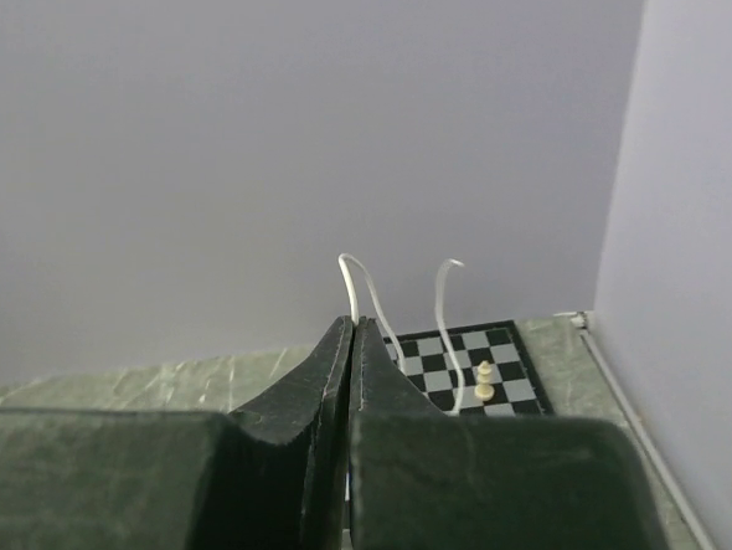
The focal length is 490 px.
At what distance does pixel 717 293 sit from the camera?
48.6 centimetres

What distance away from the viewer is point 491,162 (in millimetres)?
644

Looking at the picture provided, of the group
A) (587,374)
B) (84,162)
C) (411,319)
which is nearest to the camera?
(84,162)

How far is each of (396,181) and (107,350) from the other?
571mm

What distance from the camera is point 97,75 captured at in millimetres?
573

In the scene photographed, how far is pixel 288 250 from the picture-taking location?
0.720 m

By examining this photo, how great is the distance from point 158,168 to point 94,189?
9.8 centimetres

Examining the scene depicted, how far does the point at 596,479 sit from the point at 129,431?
0.102 feet

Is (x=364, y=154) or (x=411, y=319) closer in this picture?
(x=364, y=154)

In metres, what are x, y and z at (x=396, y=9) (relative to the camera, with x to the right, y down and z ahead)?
(0.034, -0.295, 0.535)

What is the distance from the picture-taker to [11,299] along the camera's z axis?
0.766 m

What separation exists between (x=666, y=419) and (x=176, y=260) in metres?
0.705

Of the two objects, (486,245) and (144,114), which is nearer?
(144,114)

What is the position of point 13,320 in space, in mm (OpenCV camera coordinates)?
(-572, 74, 791)

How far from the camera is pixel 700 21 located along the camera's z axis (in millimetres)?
459

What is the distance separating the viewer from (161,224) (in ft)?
2.274

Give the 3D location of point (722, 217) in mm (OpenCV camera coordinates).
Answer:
(348, -56, 465)

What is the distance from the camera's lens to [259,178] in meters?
0.653

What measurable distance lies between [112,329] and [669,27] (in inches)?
34.35

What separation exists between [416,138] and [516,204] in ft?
0.575

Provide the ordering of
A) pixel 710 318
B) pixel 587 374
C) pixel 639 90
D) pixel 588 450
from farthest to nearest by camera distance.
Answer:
pixel 587 374, pixel 639 90, pixel 710 318, pixel 588 450

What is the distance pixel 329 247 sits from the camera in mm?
719

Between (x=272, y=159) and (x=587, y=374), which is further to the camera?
(x=587, y=374)
